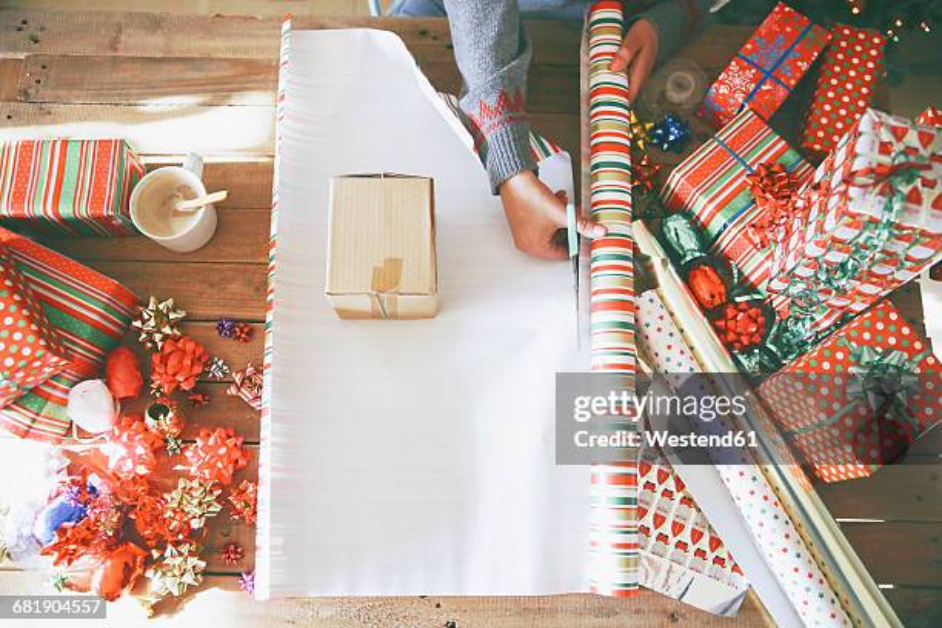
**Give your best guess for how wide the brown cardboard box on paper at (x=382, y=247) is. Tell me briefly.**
Somewhere near 10.0cm.

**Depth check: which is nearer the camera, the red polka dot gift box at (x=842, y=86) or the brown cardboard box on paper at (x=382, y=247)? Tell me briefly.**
The brown cardboard box on paper is in front.

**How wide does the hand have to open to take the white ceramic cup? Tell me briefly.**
Something like 9.0cm.

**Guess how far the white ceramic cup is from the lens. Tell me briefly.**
Roughly 102.0cm from the viewpoint.

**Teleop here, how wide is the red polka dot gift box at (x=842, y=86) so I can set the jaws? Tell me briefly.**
Probably around 6.5cm.

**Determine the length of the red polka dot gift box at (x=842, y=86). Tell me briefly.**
About 15.0cm.

